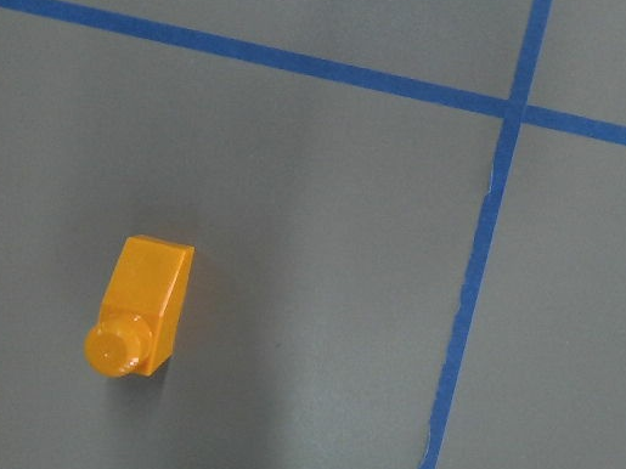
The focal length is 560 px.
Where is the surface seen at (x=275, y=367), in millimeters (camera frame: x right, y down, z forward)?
(-21, 75, 316)

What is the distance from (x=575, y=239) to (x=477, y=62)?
111mm

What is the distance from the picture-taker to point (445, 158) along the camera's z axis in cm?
30.3

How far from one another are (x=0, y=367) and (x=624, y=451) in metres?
0.358

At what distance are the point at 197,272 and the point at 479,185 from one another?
0.162 metres

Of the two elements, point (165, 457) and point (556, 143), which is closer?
point (556, 143)

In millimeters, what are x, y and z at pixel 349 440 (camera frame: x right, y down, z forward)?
(21, 118, 318)

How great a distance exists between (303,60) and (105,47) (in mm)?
106

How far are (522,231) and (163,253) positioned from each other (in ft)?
0.632

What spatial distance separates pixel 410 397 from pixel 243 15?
22.9cm

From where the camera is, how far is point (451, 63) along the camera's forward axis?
0.299 m

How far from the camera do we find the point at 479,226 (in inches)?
12.03

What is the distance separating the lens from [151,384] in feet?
1.049

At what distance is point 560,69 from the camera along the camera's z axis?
0.976 feet

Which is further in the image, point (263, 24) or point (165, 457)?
point (165, 457)

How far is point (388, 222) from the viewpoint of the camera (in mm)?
307

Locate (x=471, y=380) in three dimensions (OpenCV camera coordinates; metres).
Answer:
(0.089, 0.083, 0.313)

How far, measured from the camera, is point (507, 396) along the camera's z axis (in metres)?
0.313

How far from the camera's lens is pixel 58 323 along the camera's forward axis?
12.55 inches

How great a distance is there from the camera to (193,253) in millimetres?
313
